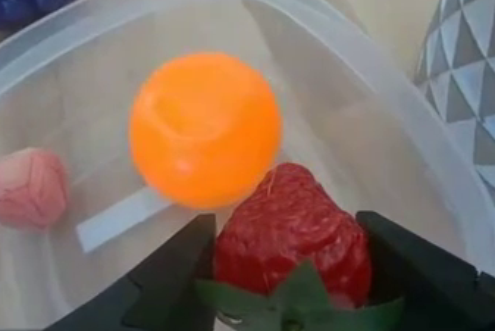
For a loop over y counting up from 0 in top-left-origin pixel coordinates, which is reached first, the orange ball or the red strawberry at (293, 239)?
The orange ball
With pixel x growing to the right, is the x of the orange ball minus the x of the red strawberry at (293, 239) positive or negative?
Negative
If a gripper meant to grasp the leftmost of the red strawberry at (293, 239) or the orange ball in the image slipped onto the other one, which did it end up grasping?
The red strawberry
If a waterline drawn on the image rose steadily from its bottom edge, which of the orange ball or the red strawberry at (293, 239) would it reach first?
The red strawberry
